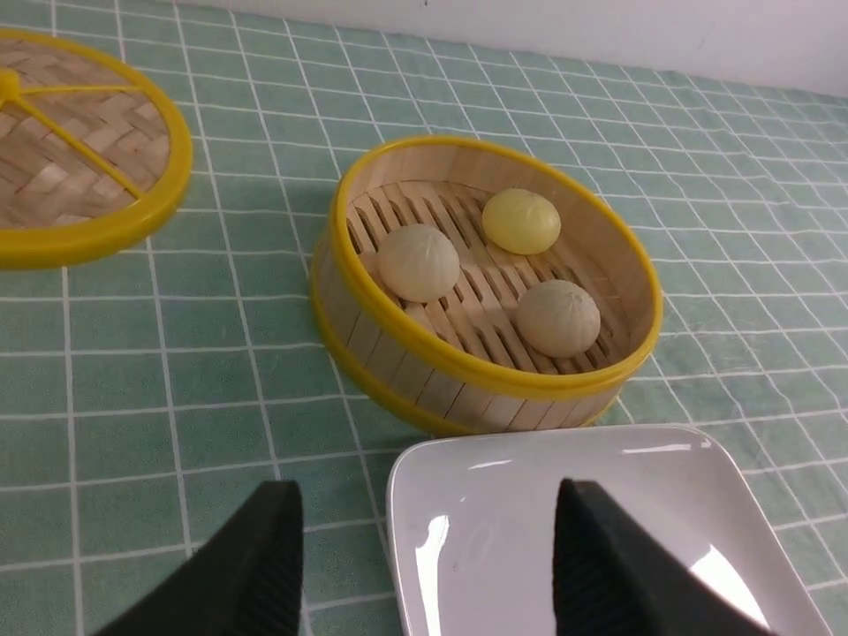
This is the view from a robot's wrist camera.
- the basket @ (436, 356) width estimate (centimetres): 19.8
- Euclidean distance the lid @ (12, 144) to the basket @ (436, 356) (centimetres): 28.3
